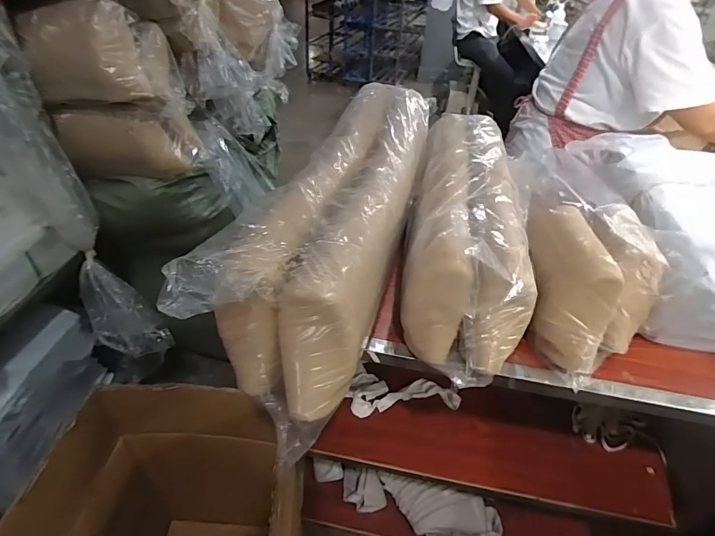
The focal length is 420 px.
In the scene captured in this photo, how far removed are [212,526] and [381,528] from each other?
44.5 centimetres

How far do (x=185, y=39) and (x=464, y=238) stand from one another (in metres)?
0.767

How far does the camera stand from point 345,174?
660mm

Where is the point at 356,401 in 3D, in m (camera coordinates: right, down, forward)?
(-0.002, 0.276, 0.869)

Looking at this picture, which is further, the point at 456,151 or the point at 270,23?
the point at 270,23

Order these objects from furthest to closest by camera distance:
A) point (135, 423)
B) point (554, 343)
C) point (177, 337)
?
1. point (177, 337)
2. point (135, 423)
3. point (554, 343)

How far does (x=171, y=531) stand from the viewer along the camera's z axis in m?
1.051

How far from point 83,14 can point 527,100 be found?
1.034 metres

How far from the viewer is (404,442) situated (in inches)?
34.31

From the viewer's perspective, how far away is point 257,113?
4.001 ft

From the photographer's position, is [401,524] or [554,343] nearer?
[554,343]

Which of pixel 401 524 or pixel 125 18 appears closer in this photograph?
pixel 125 18

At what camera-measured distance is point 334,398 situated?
1.640 feet

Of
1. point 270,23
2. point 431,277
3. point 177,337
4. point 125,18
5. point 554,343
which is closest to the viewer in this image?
point 431,277

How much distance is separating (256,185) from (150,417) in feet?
2.321

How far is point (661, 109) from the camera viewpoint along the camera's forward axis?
91.4 centimetres

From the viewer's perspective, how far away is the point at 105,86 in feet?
2.532

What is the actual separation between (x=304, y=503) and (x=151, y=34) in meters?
1.132

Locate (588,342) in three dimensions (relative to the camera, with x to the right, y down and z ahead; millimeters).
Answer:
(314, 101, 571)

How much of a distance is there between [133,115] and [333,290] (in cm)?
64.4

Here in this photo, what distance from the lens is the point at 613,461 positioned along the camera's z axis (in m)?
0.829

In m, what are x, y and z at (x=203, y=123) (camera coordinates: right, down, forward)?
(-0.410, -0.383, 1.115)

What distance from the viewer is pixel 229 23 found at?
38.47 inches
